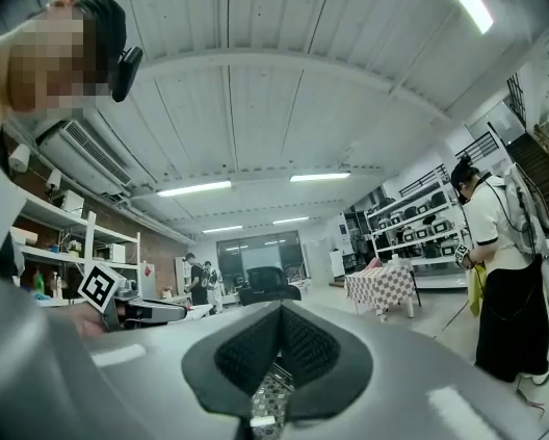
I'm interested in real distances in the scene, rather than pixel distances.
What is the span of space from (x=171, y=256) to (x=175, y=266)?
1.259ft

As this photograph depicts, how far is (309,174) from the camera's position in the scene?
2555mm

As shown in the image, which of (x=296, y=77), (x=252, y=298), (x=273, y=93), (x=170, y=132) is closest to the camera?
(x=252, y=298)

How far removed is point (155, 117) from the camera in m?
1.374

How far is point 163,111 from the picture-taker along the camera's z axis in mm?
1353

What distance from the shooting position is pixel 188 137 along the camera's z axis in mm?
1817

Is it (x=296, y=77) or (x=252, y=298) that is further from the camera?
(x=296, y=77)

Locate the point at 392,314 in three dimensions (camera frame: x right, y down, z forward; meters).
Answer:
(1.833, 1.490, 1.837)

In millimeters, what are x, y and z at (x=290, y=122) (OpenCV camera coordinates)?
(204, -1315, 1895)

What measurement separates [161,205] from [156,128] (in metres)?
2.267

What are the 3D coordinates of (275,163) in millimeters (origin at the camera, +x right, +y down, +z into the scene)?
(4, -1015, 2731)

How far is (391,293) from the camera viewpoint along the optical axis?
1.592 meters

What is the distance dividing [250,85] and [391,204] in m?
3.176

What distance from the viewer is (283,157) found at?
8.499 feet

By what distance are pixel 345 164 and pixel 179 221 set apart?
4.708 m

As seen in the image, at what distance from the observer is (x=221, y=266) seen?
4.926 metres

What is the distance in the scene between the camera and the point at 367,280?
5.929ft

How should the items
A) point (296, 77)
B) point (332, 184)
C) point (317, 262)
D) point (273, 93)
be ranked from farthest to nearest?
point (317, 262), point (332, 184), point (273, 93), point (296, 77)

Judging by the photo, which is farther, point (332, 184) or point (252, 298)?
point (332, 184)

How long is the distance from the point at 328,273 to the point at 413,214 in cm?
373.0

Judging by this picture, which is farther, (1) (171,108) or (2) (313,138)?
(2) (313,138)

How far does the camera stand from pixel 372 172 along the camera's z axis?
3264 millimetres

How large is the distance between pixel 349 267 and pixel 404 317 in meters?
4.292
